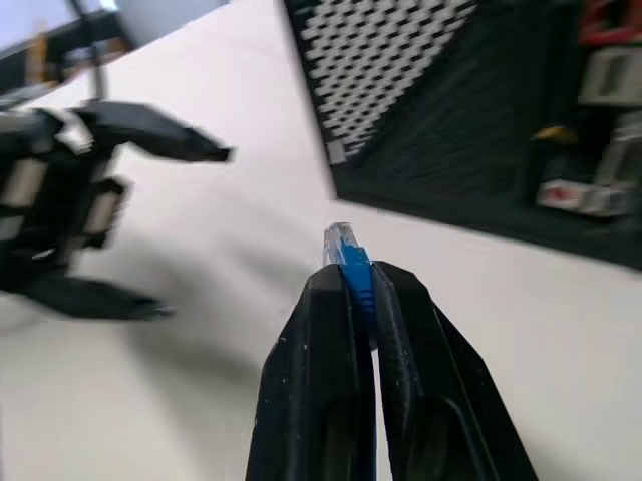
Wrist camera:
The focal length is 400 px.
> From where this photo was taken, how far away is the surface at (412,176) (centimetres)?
23
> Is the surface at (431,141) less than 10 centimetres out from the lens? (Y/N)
N
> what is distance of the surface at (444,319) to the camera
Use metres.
0.08
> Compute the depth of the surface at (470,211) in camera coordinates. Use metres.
0.23
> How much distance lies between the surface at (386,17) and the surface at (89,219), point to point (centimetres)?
16
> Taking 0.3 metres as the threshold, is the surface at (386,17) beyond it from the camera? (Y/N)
N
